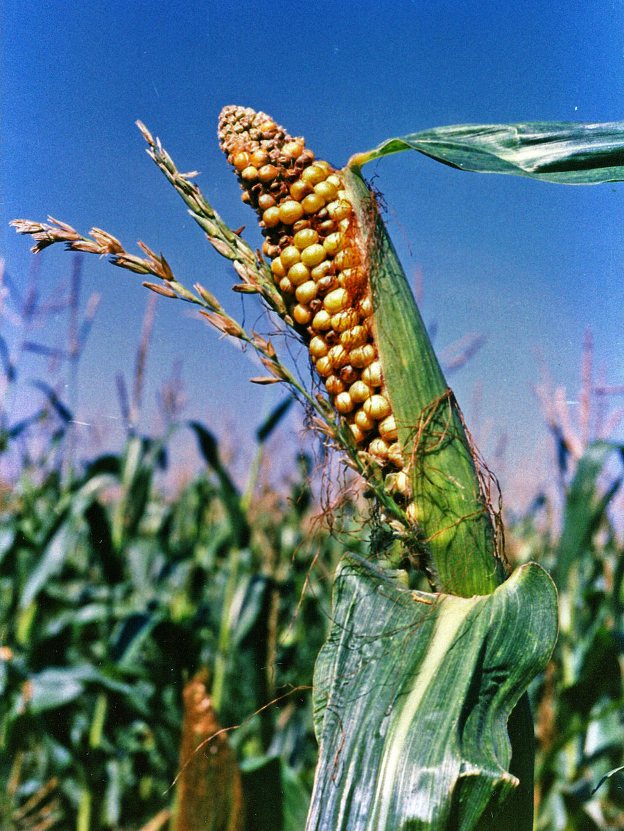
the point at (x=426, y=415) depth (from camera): 29.3 centimetres.
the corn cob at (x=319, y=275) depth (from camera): 30.4 centimetres.
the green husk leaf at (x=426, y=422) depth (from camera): 29.0 centimetres.
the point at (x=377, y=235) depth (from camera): 30.5 centimetres.
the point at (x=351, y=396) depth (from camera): 30.8 centimetres.
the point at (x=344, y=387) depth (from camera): 31.1 centimetres.
